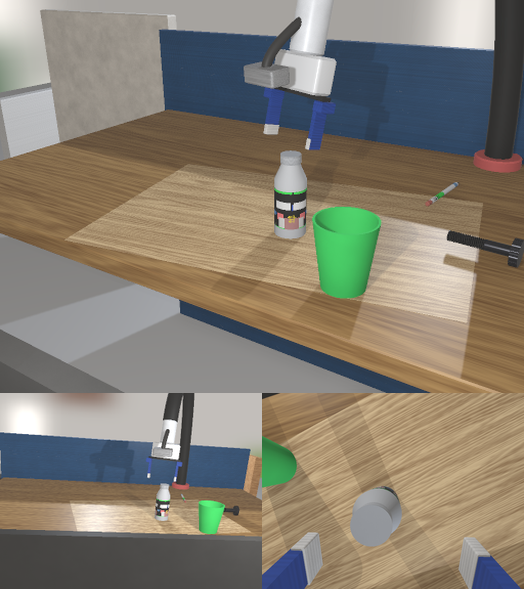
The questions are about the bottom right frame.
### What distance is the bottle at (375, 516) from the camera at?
Close to 102 millimetres.

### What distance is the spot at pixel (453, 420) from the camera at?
Close to 219 millimetres.

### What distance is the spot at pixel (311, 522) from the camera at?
Close to 229 millimetres.

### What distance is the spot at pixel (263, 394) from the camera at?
Close to 581 millimetres.

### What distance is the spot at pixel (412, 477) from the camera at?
Close to 225 millimetres.

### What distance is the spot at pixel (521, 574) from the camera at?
Close to 236 millimetres.

